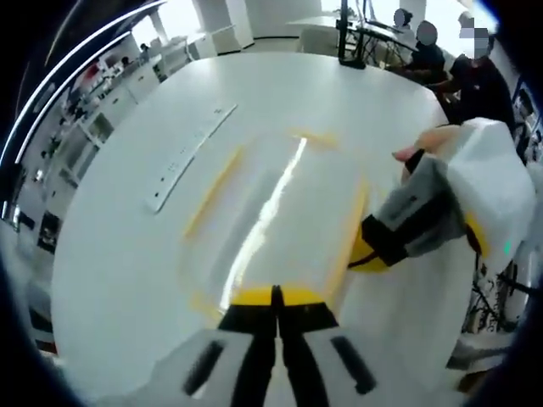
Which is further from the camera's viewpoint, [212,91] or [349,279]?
[212,91]

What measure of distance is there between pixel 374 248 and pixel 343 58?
63.8cm

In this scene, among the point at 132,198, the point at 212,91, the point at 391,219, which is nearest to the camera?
the point at 391,219

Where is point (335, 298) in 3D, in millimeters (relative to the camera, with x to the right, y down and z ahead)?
(69, 108, 177)

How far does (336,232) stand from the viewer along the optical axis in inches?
8.30

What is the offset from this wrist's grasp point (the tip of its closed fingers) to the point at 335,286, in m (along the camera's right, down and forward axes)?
(0.072, 0.045, 0.059)

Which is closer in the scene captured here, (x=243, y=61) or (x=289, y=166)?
(x=289, y=166)

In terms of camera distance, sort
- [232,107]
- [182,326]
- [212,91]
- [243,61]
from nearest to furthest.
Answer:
[182,326]
[232,107]
[212,91]
[243,61]

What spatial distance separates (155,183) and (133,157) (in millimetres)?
172

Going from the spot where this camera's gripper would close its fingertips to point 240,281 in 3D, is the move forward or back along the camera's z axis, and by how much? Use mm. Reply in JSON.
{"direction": "forward", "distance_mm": 75}

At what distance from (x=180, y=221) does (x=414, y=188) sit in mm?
285

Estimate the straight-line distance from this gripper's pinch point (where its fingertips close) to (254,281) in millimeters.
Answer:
87

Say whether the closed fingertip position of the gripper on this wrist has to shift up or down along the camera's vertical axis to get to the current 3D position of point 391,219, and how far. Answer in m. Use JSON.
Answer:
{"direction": "up", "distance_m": 0.039}

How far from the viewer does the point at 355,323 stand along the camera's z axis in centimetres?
15.8

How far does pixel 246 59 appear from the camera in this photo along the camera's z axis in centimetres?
53.2

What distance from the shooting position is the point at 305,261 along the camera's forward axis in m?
0.201

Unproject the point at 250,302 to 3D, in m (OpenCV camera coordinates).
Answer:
(-0.013, 0.051, 0.082)

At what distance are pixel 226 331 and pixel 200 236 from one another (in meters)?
0.192

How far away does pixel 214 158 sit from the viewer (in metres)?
0.291

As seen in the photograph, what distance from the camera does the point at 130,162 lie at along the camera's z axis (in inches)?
13.48

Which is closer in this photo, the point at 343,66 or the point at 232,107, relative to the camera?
the point at 232,107

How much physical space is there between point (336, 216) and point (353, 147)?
131 millimetres

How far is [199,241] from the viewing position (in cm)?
22.8

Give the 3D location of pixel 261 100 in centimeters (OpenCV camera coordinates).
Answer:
(-3.1, -23.4, 35.7)

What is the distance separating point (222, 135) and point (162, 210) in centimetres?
17.9

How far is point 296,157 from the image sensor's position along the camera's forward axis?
10.62 inches

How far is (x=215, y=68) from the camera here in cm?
53.8
